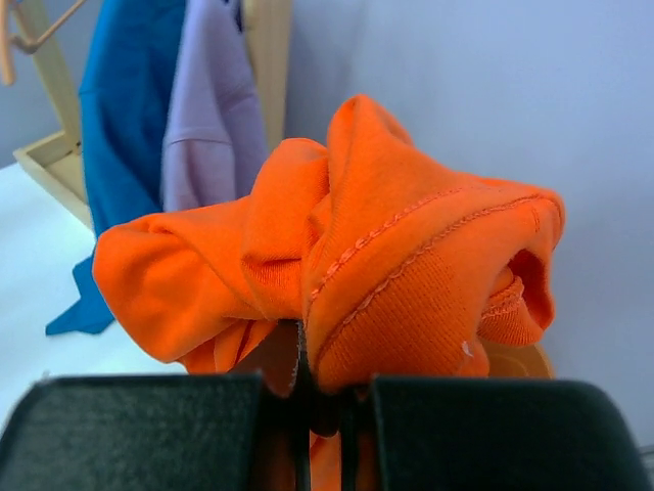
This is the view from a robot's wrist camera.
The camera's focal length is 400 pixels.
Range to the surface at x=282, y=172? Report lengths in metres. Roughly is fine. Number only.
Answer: 0.12
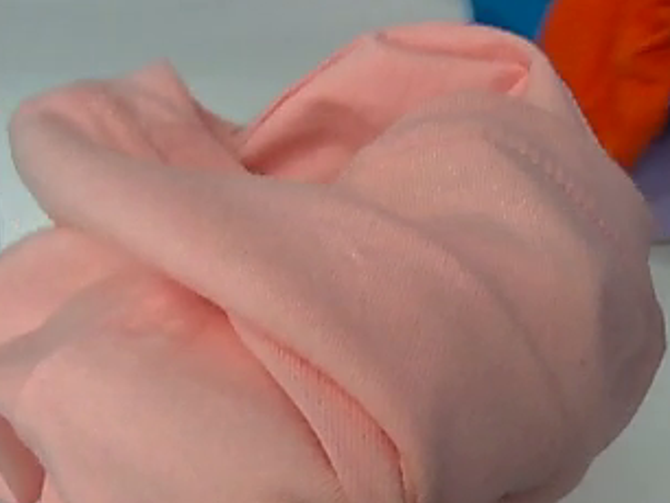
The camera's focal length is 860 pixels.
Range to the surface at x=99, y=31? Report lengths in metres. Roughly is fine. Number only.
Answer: 0.52
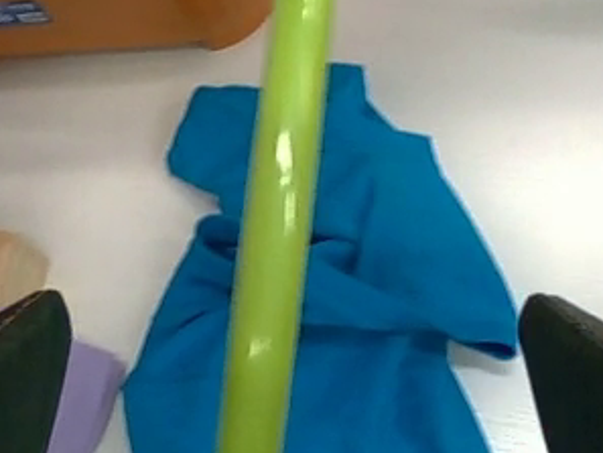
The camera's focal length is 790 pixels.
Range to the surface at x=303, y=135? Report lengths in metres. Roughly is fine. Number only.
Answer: 0.15
